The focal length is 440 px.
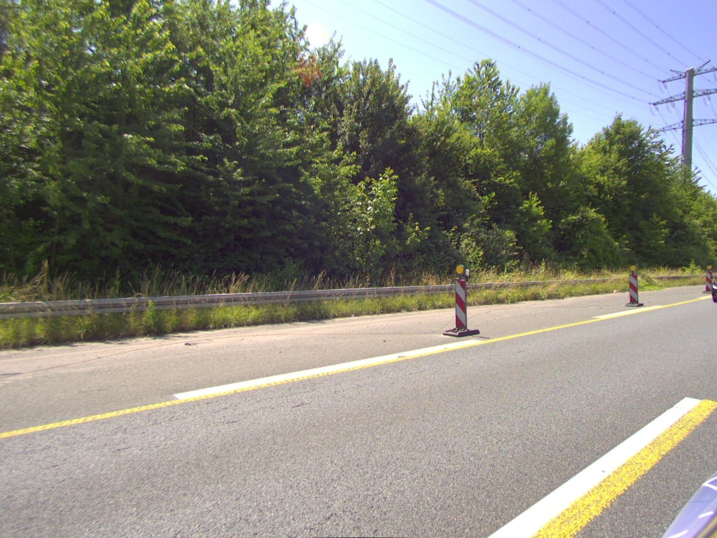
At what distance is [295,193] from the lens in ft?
56.8

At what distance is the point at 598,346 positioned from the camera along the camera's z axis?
810cm

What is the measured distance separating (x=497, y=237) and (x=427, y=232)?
7.13 m

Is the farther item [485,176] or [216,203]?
[485,176]

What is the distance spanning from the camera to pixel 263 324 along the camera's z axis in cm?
1135

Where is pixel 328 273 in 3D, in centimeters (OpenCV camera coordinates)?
(-125, 16, 1858)

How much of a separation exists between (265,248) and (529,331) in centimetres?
1055

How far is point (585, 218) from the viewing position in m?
30.2

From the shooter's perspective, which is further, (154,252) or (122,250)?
(154,252)

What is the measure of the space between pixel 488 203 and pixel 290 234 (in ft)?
46.2

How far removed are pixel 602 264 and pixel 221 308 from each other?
93.7 feet

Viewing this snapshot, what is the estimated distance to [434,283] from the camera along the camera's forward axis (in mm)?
16150

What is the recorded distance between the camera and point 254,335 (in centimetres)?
960

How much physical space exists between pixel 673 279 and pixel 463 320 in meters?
29.4

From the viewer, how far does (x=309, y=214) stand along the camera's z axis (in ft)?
54.9

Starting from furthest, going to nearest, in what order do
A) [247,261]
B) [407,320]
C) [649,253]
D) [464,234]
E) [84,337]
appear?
1. [649,253]
2. [464,234]
3. [247,261]
4. [407,320]
5. [84,337]

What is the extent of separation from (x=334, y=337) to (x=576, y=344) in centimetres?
463

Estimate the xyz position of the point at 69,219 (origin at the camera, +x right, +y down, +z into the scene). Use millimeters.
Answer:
(-8502, -1399, 13084)

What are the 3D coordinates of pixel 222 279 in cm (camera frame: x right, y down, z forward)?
(-449, 33, 1472)

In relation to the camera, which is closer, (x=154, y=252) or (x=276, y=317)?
(x=276, y=317)

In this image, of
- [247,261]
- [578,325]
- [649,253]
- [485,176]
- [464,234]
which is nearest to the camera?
[578,325]

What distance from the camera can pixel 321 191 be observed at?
16.3 metres

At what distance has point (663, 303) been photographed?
1666cm
